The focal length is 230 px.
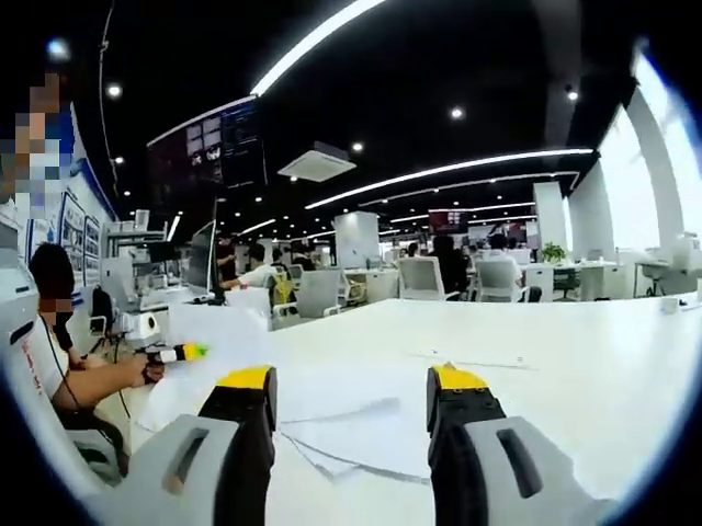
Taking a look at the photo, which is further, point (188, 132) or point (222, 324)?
point (188, 132)

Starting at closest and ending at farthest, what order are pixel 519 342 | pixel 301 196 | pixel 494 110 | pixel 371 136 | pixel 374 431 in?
pixel 374 431
pixel 519 342
pixel 494 110
pixel 371 136
pixel 301 196

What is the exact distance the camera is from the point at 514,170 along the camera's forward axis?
3.850m

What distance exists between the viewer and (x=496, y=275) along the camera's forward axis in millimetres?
2041

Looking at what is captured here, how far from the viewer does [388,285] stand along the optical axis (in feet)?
12.432

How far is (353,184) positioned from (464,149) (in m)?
2.547

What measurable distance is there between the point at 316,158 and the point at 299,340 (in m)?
3.012

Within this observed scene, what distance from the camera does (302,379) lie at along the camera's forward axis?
15.85 inches

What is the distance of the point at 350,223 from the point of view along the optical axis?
559.9cm

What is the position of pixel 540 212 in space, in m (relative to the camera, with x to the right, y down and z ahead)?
(4.374, -1.262, 3.918)

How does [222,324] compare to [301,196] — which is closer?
[222,324]

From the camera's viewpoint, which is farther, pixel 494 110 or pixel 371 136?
pixel 371 136

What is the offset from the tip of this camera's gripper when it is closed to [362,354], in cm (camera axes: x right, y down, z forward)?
(1.5, 15.4, 39.4)

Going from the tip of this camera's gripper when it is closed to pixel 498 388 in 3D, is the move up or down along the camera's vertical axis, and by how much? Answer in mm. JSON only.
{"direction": "down", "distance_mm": 146}

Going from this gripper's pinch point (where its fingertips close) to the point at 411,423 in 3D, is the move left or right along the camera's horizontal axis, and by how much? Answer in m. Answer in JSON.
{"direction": "right", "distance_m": 0.070}

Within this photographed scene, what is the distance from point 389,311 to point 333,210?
4830 millimetres

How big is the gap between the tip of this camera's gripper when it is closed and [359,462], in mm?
173

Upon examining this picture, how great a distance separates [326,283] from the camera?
7.460 feet

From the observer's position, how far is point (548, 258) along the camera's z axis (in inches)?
97.41

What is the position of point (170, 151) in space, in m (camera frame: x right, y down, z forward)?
(-0.749, -0.476, 0.647)

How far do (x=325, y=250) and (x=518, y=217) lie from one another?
5267 millimetres

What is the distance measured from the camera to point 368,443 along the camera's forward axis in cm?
22.2

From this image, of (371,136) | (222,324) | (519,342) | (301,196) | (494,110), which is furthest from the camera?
(301,196)

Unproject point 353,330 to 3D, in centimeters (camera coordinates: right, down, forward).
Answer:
(0.8, 20.7, 72.8)

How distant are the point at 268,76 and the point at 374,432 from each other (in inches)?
89.13

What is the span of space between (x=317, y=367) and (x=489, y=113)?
376.1 centimetres

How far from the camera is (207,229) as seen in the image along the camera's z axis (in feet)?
2.289
